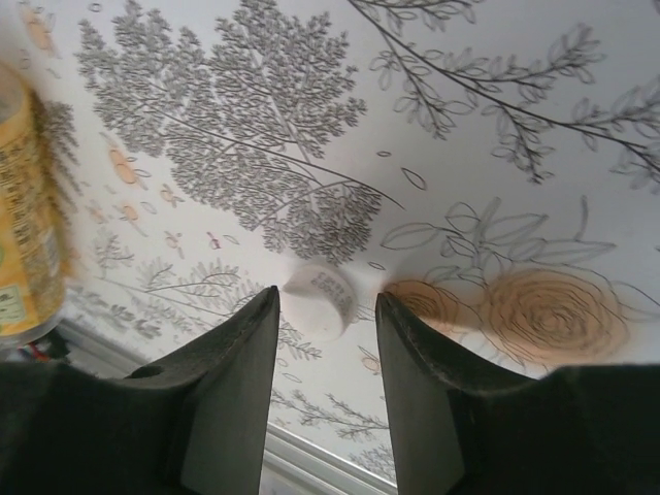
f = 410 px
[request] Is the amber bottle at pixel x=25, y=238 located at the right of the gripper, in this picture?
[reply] no
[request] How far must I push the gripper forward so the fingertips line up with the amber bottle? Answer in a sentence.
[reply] Counting only the direction the gripper points, the amber bottle is ahead of the jaw tips by 0.052 m.
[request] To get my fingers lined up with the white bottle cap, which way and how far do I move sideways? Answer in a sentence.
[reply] The TCP must translate sideways to align with the white bottle cap, by 0.002 m left.
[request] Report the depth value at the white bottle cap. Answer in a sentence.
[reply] The white bottle cap appears at a camera distance of 0.147 m.
